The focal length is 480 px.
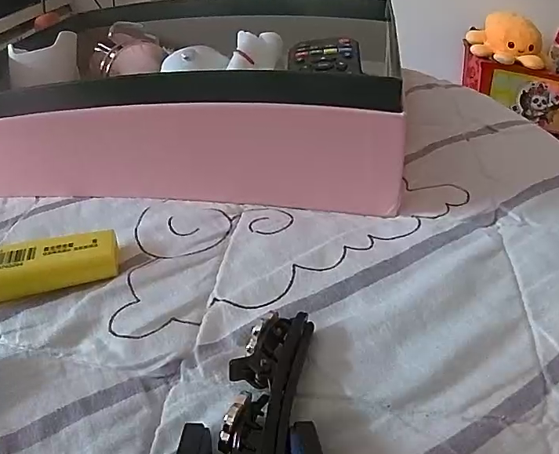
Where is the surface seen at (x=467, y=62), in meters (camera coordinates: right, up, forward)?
(0.488, 0.446, 1.150)

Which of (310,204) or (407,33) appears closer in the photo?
(310,204)

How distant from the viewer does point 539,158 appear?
0.240m

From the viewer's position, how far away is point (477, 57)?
1.022m

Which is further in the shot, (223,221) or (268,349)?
(223,221)

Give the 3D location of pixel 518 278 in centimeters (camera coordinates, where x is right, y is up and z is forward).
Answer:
(8.7, -1.5, 16.0)

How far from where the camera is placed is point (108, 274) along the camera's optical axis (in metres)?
0.169

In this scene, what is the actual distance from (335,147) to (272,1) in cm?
24.4

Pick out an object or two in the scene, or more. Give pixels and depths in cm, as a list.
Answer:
- remote (325, 57): 27.6 cm
- box (160, 158): 20.4 cm
- orange plush (509, 37): 96.8 cm
- white cup (43, 59): 29.9 cm
- black hair clip (266, 401): 11.8 cm

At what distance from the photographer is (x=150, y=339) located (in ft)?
0.473

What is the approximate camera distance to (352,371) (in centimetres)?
13.0

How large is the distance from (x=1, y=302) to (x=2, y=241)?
0.046 meters

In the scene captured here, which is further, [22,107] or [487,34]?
[487,34]

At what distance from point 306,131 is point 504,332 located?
102 mm

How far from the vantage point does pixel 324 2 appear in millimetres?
363

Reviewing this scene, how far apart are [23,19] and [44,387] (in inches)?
48.98

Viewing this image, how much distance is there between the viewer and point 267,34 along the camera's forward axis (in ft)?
0.809

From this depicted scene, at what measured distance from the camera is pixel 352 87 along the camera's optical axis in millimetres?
174
